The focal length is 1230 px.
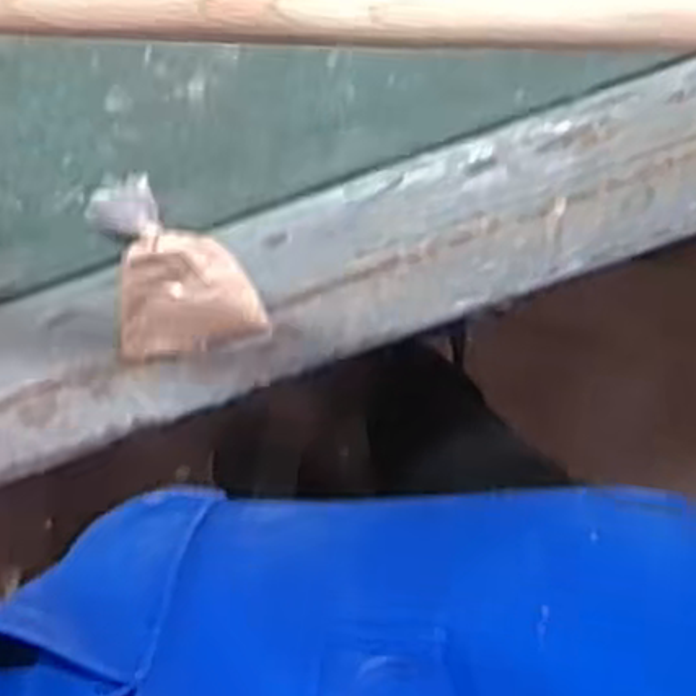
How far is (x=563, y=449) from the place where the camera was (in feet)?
4.29

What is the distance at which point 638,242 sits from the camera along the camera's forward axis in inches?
24.63

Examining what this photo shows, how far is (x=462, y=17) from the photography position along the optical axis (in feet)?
1.14

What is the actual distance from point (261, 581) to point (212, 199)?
33.4 cm

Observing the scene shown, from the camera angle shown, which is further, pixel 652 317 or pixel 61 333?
pixel 652 317

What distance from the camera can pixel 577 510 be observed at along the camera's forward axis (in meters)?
0.32

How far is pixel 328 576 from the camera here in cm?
30.2

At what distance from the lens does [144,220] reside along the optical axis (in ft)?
1.90

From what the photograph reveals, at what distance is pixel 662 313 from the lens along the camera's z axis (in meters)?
1.28

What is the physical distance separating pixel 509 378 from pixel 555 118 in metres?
0.68

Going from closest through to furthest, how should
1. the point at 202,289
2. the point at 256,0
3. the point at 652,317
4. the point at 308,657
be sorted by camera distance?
the point at 308,657 < the point at 256,0 < the point at 202,289 < the point at 652,317

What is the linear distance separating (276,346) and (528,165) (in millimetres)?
155

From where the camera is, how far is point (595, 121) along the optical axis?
0.61m

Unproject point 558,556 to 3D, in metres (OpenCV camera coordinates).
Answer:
(0.052, 0.052, 0.306)

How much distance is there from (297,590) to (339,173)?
34.1cm

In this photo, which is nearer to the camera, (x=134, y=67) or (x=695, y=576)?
(x=695, y=576)

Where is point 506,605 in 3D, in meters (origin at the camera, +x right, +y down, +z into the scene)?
(0.038, 0.061, 0.292)

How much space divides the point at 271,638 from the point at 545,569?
70 millimetres

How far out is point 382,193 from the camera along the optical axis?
61.1cm

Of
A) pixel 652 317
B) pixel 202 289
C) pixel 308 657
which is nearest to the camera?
pixel 308 657

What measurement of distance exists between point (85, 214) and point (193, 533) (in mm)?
308

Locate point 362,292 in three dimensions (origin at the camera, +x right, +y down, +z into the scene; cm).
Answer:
(0.7, -2.8, 61.5)
